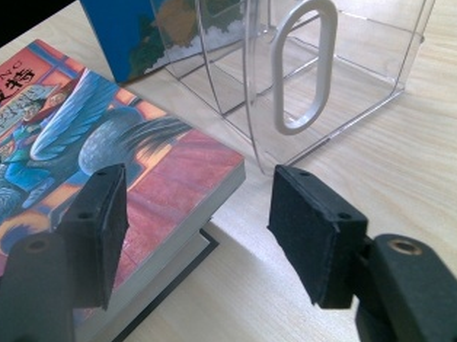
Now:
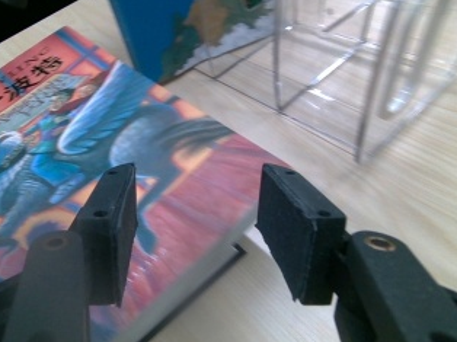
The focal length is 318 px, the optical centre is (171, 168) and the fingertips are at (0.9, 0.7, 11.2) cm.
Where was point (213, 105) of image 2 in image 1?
[174, 103]
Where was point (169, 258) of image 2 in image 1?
[130, 249]
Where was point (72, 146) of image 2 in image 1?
[43, 153]
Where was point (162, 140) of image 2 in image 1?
[126, 140]
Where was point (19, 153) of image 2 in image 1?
out of view
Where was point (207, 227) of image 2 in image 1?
[165, 218]
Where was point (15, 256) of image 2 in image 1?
out of view
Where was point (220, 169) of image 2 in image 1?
[178, 164]
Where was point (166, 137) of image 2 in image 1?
[130, 137]
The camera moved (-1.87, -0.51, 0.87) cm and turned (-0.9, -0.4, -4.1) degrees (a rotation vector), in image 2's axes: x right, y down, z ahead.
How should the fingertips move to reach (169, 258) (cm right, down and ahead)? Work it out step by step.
Same point in image 1: (130, 249)
Lens distortion: small
Corrected for the turn = (130, 249) rotated by (0.9, 0.4, 4.1) degrees = (127, 241)
Disparity in x = 127 - 169 = -42 px
Pixels from centre = 127 - 171 = -44 px
Depth = (focal length · move right - pixels from centre · move ahead) / disparity = (318 · (-1.87) - (-44) · 0.87) / (-42) = (-594.66 - (-38.28)) / (-42) = -556.38 / (-42) = 13.2 cm
Right of the camera = (x - centre x) · depth / focal length = (169 - 171) · 13.2 / 318 = -0.1 cm
Down from the camera = (y - centre y) · depth / focal length = (258 - 168) · 13.2 / 318 = 3.7 cm
From the fingertips = (right, down, depth) - fingertips = (-0.1, 3.7, 13.2) - (0.9, 0.7, 11.2) = (-1.0, 3.0, 2.0) cm
Would the fingertips close on that exact spot? no
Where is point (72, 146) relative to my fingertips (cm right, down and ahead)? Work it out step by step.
Same point in image 1: (43, 153)
Lens distortion: small
Corrected for the turn = (43, 153) rotated by (0.9, 0.4, 4.1) degrees = (47, 139)
Disparity in x = 47 - 72 = -25 px
Pixels from centre = 47 - 171 = -124 px
Depth = (focal length · move right - pixels from centre · move ahead) / disparity = (318 · (-1.87) - (-124) · 0.87) / (-25) = (-594.66 - (-107.88)) / (-25) = -486.78 / (-25) = 19.5 cm
Right of the camera = (x - centre x) · depth / focal length = (72 - 171) · 19.5 / 318 = -6.1 cm
Down from the camera = (y - centre y) · depth / focal length = (146 - 168) · 19.5 / 318 = -1.3 cm
From the fingertips = (right, down, depth) - fingertips = (-6.1, -1.3, 19.5) - (0.9, 0.7, 11.2) = (-7.0, -2.0, 8.3) cm
Would the fingertips close on that exact spot? no
